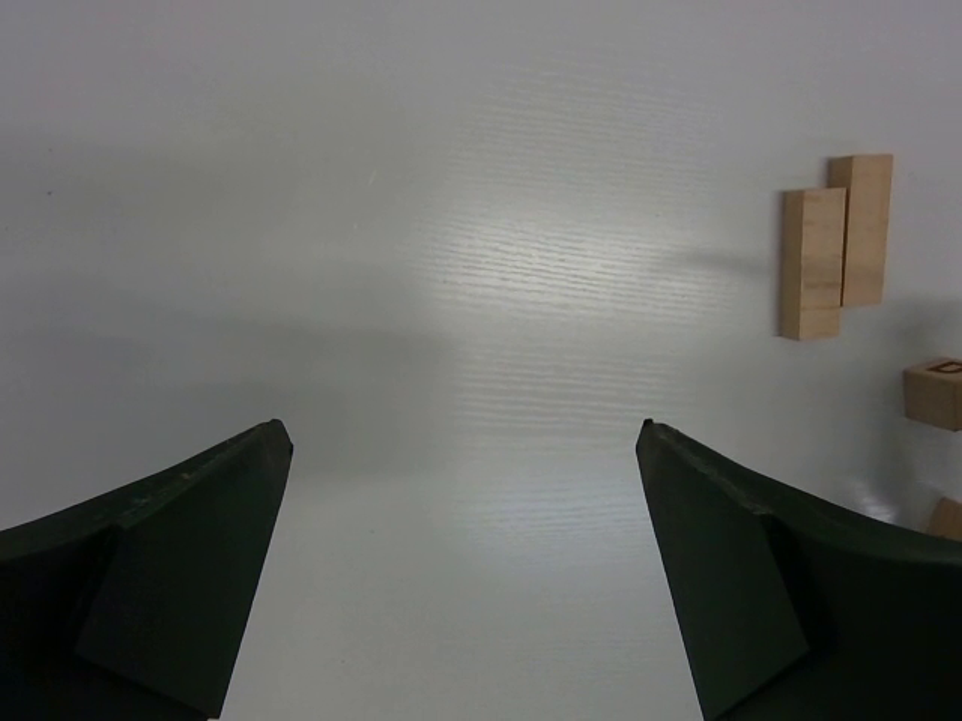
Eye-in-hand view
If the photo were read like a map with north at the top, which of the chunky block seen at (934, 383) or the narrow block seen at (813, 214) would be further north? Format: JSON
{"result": "the narrow block"}
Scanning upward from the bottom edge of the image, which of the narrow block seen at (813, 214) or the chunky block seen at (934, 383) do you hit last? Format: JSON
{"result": "the narrow block"}
